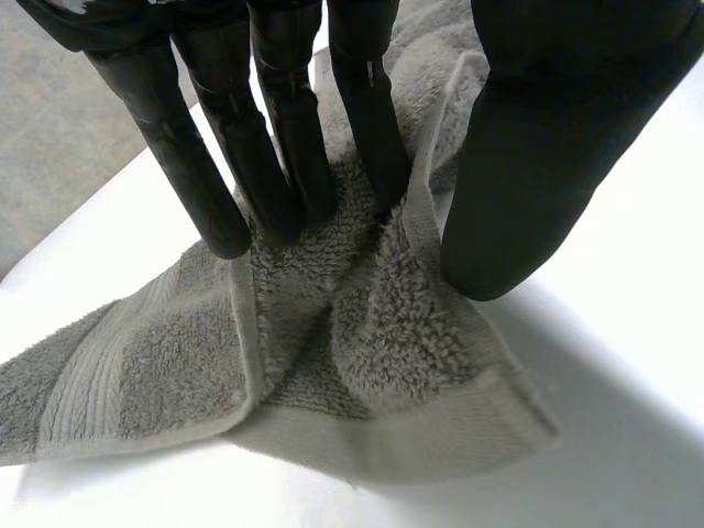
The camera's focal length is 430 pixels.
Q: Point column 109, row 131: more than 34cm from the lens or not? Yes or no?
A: yes
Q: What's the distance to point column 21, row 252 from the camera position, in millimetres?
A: 653mm
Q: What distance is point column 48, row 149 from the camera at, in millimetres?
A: 617mm
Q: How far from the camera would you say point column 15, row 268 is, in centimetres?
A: 63.6cm
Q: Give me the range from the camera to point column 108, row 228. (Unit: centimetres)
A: 54.2cm
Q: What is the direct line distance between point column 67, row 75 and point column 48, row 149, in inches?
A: 4.2in
